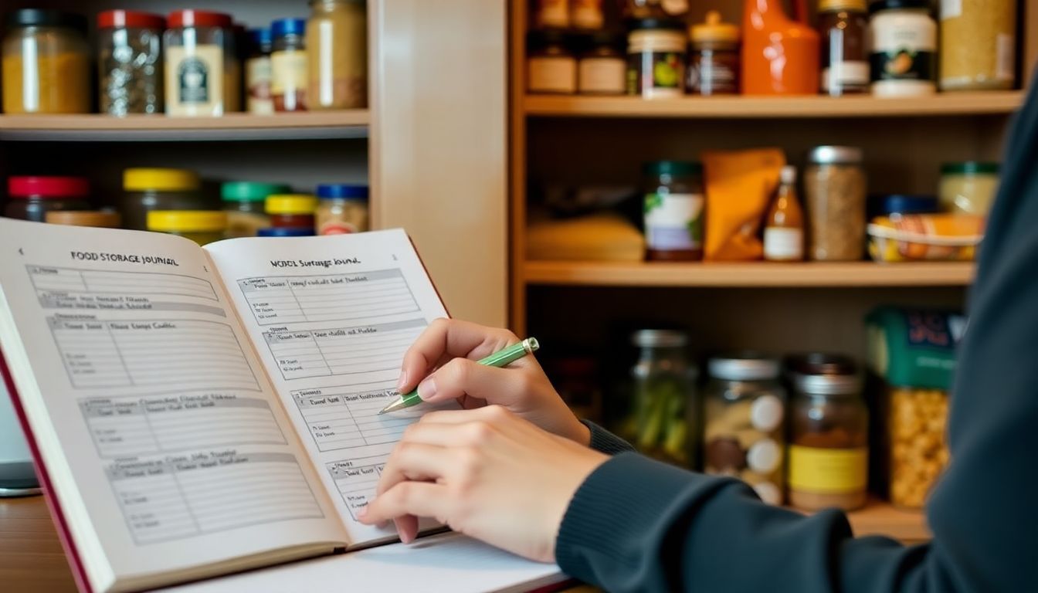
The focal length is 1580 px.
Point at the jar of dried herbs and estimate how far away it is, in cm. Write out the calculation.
Pixel: (835, 204)
Endpoints: (833, 147), (836, 261)
Size in the image = √((836 - 833)² + (261 - 147)²) = 114 px
Real size ≈ 12.7 cm
Depth = focal length · real size / size in the image = 1580 · 12.7 / 114 = 176.0 cm
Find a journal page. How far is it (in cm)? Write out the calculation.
Pixel: (337, 345)
Endpoints: (311, 239), (380, 538)
Size in the image = √((380 - 311)² + (538 - 239)²) = 307 px
Real size ≈ 22.1 cm
Depth = focal length · real size / size in the image = 1580 · 22.1 / 307 = 113.7 cm
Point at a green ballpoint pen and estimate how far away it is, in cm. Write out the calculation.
Pixel: (489, 360)
Endpoints: (379, 412), (537, 342)
Size in the image = √((537 - 379)² + (412 - 342)²) = 173 px
Real size ≈ 12.5 cm
Depth = focal length · real size / size in the image = 1580 · 12.5 / 173 = 114.2 cm
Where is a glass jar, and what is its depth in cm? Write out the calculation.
Pixel: (829, 435)
Endpoints: (824, 354), (830, 506)
Size in the image = √((830 - 824)² + (506 - 354)²) = 152 px
Real size ≈ 16.9 cm
Depth = focal length · real size / size in the image = 1580 · 16.9 / 152 = 175.7 cm
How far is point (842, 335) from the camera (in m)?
1.909
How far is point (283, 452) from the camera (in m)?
1.081
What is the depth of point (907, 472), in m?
1.763
